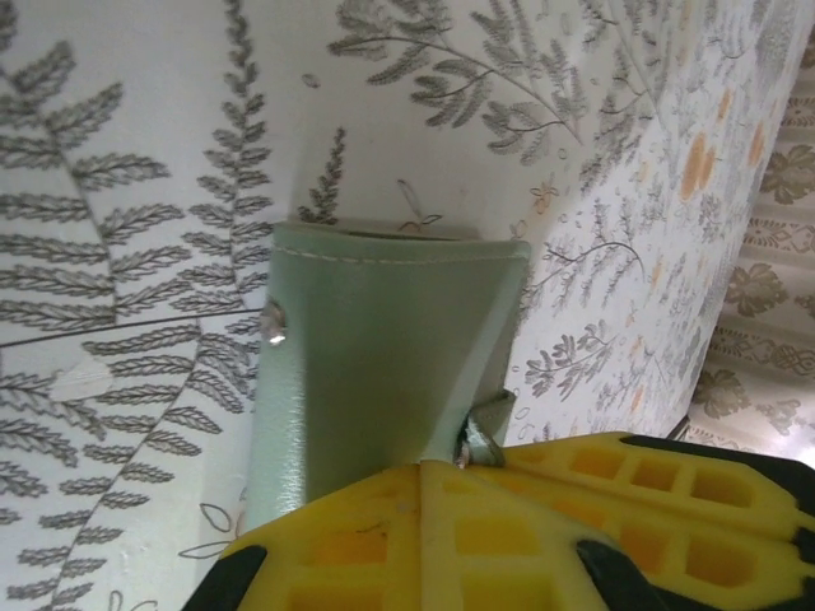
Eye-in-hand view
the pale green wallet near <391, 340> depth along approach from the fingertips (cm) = 1.0
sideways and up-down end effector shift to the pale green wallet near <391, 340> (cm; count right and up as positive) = [-0.6, 2.6]
